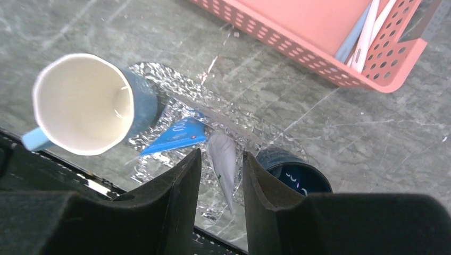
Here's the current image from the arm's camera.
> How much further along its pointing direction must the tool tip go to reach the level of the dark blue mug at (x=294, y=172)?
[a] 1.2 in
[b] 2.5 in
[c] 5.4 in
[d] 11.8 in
b
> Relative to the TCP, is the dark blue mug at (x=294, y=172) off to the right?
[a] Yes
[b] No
a
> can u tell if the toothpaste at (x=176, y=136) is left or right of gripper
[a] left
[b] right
a
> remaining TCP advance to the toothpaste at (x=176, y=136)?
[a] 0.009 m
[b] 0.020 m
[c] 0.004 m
b
